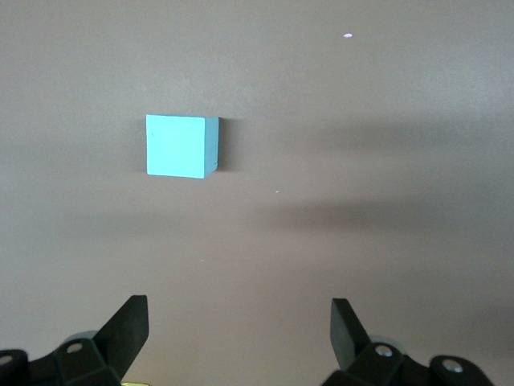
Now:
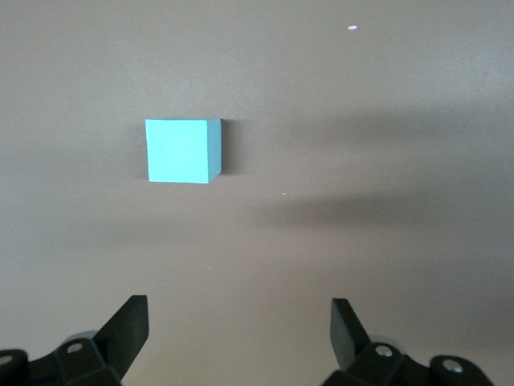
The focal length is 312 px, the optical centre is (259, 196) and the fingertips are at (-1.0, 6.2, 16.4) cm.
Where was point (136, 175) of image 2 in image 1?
[135, 168]
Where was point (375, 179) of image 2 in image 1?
[367, 183]
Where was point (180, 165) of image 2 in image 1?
[177, 160]
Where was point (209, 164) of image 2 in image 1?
[205, 160]
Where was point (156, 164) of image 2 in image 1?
[154, 158]
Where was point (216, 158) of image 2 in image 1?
[213, 154]
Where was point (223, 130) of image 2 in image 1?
[221, 128]
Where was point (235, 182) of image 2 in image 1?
[230, 179]
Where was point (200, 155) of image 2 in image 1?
[197, 151]
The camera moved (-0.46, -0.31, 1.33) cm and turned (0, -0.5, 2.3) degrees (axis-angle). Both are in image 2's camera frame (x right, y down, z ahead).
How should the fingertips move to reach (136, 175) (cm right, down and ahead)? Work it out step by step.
In image 1: (135, 168)
Lens distortion: small
Without the rotation = (135, 168) rotated by (0, 0.5, -2.3) degrees = (137, 173)
Disparity in y = 173 - 175 = -2 px, too small to triangulate
Estimated depth: about 36.4 cm
Right of the camera: about -14.5 cm
Down from the camera: about -2.4 cm
From the fingertips = (right, down, depth) - fingertips = (-14.5, -2.4, 36.4) - (-1.0, 6.2, 16.4) = (-13.5, -8.6, 20.0) cm
Between the fingers? no
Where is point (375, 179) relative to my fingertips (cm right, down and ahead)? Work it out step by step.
In image 1: (367, 183)
Lens distortion: small
Without the rotation = (367, 183) rotated by (0, 0.5, -2.3) degrees = (369, 179)
Disparity in x = 369 - 375 = -6 px, too small to triangulate
Estimated depth: about 33.8 cm
Right of the camera = (x - centre x) * depth / focal length = (375 - 259) * 33.8 / 312 = 12.6 cm
Down from the camera = (y - centre y) * depth / focal length = (179 - 196) * 33.8 / 312 = -1.8 cm
From the fingertips = (right, down, depth) - fingertips = (12.6, -1.8, 33.8) - (-1.0, 6.2, 16.4) = (13.6, -8.0, 17.4) cm
Between the fingers? no
